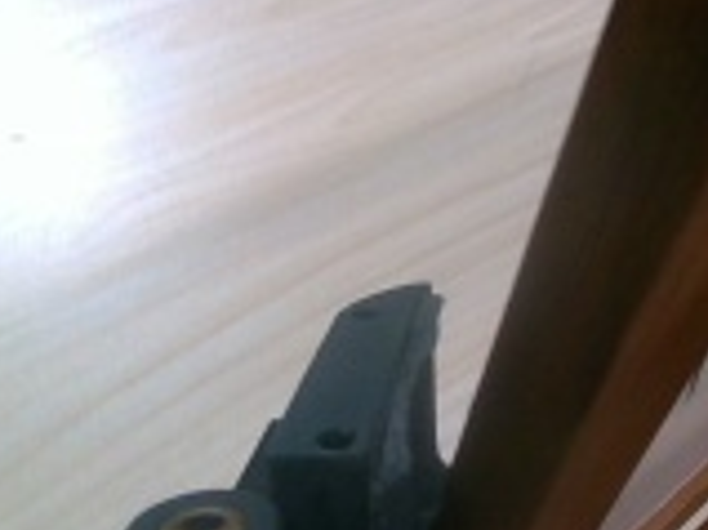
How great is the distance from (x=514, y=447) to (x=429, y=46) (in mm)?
316

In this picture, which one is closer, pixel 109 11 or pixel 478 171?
pixel 478 171

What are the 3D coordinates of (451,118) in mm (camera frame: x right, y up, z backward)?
(35, 51, -341)

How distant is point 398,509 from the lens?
81 mm

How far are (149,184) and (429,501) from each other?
22.5 centimetres

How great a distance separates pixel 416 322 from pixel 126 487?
0.149 meters

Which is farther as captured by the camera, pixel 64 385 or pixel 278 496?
pixel 64 385

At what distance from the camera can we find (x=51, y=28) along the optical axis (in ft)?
1.181

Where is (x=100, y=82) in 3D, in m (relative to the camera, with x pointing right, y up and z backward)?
(-0.081, 0.060, -0.339)

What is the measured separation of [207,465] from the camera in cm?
23.1

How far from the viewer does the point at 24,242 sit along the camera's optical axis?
281 millimetres

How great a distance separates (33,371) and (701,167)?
8.65 inches

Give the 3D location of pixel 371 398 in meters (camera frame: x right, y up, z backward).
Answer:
(0.002, -0.011, -0.081)

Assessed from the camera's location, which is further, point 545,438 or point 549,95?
point 549,95

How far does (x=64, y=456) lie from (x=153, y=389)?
0.026 metres

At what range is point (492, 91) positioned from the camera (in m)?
0.356

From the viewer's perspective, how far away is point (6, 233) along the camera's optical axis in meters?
0.283

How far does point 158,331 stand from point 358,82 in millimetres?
134

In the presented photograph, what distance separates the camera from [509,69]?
1.209 feet

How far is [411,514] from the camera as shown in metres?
0.085

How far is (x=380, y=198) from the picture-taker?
30.7cm

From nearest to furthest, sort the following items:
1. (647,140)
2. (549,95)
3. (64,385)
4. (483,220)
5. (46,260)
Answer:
(647,140), (64,385), (46,260), (483,220), (549,95)

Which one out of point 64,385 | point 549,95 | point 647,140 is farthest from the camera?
point 549,95
